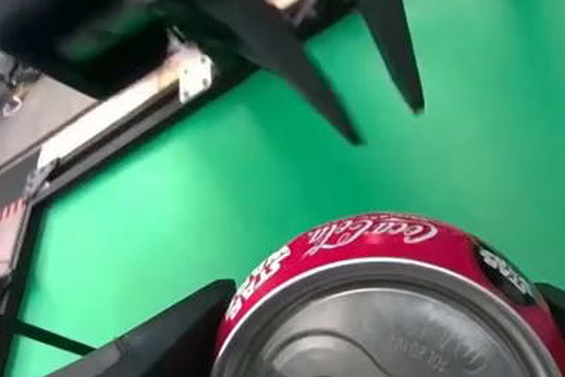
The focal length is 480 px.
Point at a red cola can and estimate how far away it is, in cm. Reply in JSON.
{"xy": [389, 374], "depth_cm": 7.6}
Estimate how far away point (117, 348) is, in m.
0.07
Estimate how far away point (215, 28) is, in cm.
16.0
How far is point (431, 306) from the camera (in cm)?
7.6
